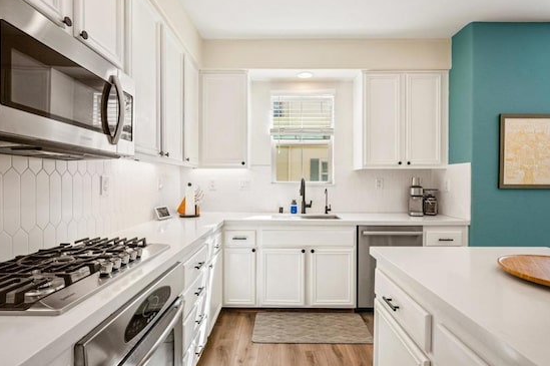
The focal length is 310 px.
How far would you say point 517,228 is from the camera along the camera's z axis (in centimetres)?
277

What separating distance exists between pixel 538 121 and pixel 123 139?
11.0 feet

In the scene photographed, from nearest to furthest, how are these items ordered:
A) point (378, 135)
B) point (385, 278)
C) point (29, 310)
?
1. point (29, 310)
2. point (385, 278)
3. point (378, 135)

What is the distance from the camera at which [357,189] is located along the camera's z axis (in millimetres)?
3455

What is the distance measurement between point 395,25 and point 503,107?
4.02 ft

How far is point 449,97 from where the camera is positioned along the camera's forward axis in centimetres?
313

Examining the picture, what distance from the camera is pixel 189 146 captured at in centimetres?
282

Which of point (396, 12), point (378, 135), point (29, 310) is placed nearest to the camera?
point (29, 310)

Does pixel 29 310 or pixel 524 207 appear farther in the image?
pixel 524 207

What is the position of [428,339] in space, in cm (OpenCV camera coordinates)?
(50, 51, 101)

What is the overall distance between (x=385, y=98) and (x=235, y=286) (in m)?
2.35

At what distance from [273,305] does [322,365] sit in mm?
870

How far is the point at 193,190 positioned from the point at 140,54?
4.46ft

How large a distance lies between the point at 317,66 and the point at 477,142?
1644 mm

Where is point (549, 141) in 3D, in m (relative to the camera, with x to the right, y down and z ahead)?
(2.46, -0.37, 2.76)

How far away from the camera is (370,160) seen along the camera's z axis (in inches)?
124

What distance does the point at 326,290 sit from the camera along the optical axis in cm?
288

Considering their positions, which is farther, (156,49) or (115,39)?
(156,49)

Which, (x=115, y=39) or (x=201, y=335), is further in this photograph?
(x=201, y=335)

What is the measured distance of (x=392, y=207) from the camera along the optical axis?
3.43m

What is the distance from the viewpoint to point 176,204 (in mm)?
3256

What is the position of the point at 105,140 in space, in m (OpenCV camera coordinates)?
(-0.66, -0.16, 1.22)

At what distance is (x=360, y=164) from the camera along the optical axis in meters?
3.23
